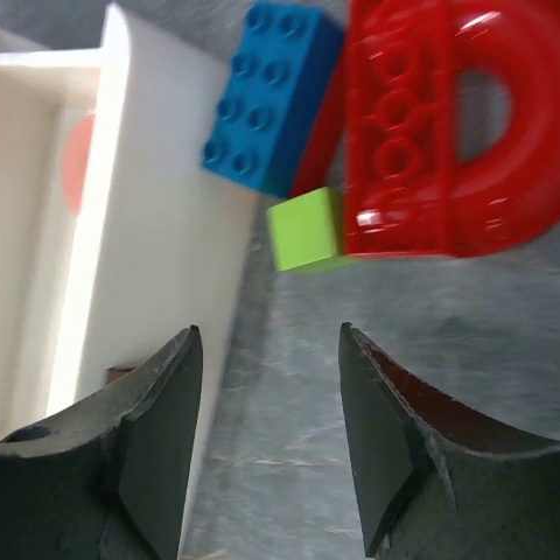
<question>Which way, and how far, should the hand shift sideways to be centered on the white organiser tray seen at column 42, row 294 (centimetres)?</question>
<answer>Left: 12.5 centimetres.</answer>
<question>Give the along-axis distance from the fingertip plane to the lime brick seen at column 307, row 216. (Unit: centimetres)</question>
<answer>4.9 centimetres.</answer>
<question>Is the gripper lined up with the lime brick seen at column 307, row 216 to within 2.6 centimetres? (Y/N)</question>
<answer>Y.</answer>
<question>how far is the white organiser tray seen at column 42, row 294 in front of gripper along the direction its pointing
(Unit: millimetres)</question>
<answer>85 millimetres.</answer>
